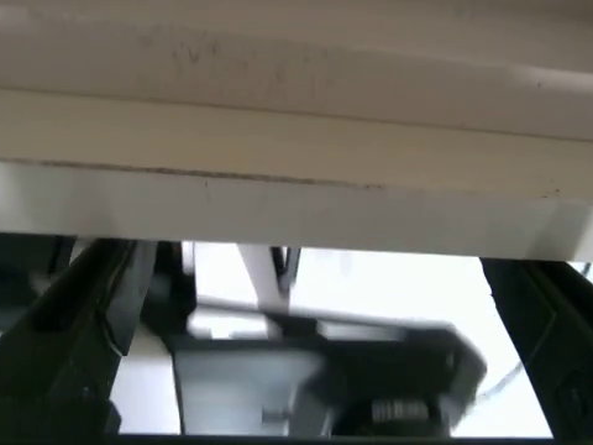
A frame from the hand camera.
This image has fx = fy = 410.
Roughly how far is pixel [201, 349] from pixel [383, 392] in the actual scene?
5.2in

How far is pixel [386, 378] to pixel [197, 382]?
5.2in

How far from pixel [339, 406] is pixel [264, 404]?
2.1in

In this picture, how far from the camera is pixel [201, 349]?
10.4in

distance camera pixel [344, 364]
11.0in

Range to pixel [197, 382]?
10.7in

Checking: how far is pixel [383, 392] from my camera right now?
11.5in

How far into the scene is pixel [264, 404], counting from the camera?
11.4in

